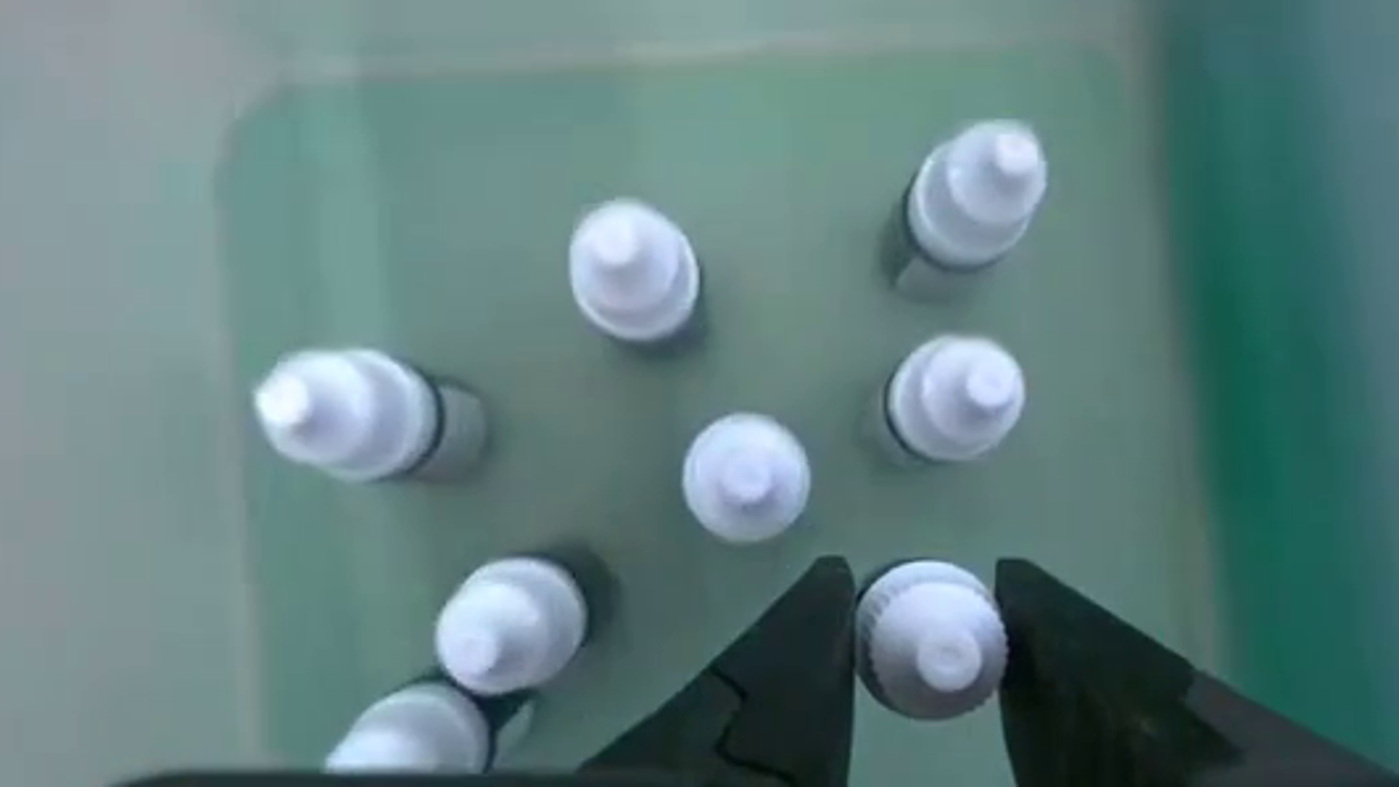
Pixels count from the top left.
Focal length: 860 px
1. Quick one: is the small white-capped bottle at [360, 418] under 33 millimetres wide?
yes
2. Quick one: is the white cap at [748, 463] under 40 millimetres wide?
yes
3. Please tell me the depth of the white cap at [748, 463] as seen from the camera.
109 millimetres
